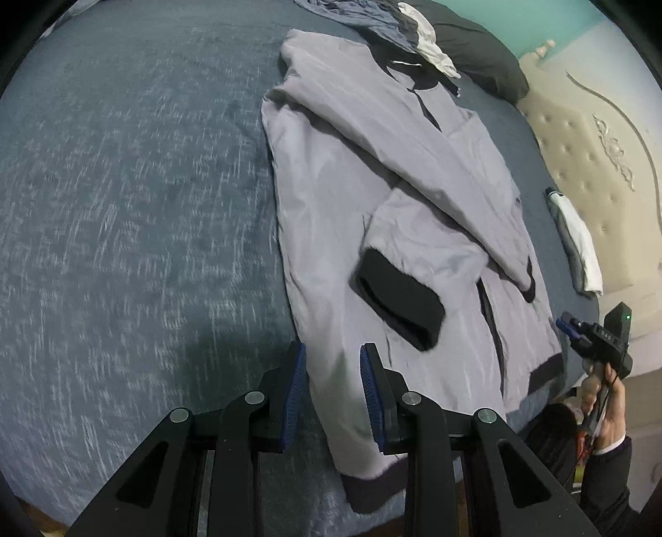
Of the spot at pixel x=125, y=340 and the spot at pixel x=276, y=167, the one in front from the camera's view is the spot at pixel x=125, y=340.
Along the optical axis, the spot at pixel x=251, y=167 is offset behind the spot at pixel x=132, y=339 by 7 cm.
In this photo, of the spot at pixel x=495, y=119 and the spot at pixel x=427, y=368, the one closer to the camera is the spot at pixel x=427, y=368.
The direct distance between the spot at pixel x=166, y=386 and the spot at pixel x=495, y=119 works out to 104 cm.
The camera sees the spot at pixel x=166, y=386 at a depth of 13 cm.
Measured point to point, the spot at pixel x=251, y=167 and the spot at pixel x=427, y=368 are 23 cm apart.
